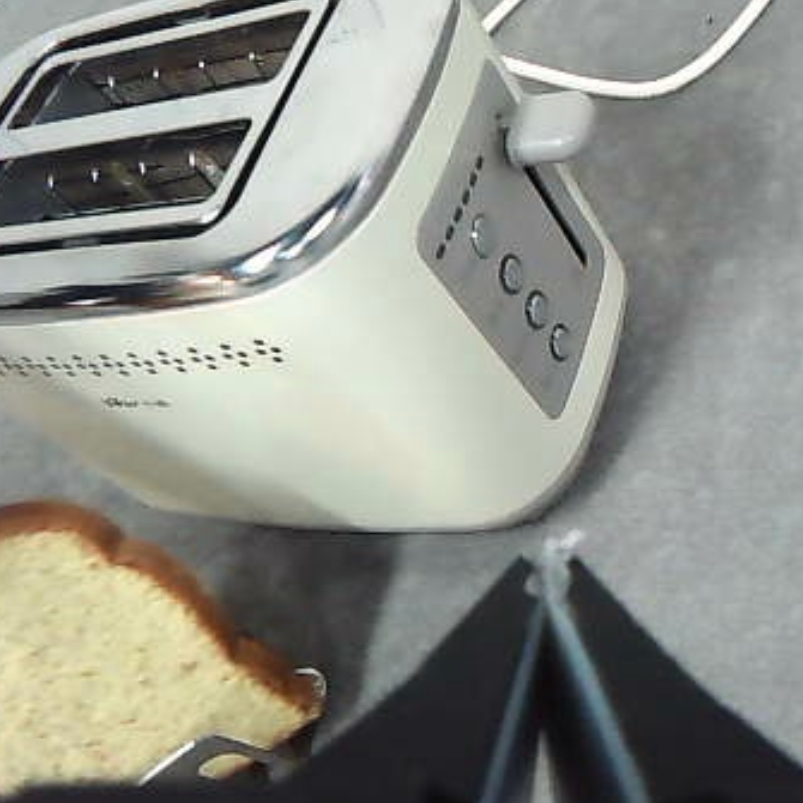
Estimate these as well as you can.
Which way is the bread, left or right of the gripper jaws? Answer: Measured against the claw, the bread lies left.
How far are the gripper fingertips from the toaster? Answer: The toaster is located 217 mm from the end effector's fingertips.
If I want the fingers aimed exactly at the button, how do I shift them without going forward? Answer: Lining the jaws up with the button requires a translation of 5 mm left and 18 mm up.
Q: Based on the wrist camera image, which vertical direction must the end effector shift to point directly at the bread? Answer: To point right at the bread, the image-frame shift for the gripper is down.
how far in front of the tool tip is the button, along the approach Answer: The gripper's remaining advance to be level with the button is 261 mm.
How far forward along the tool axis does the bread sit relative to the gripper's fingertips? Answer: Measured along the approach axis, the fingertips are short of the bread by 181 mm.
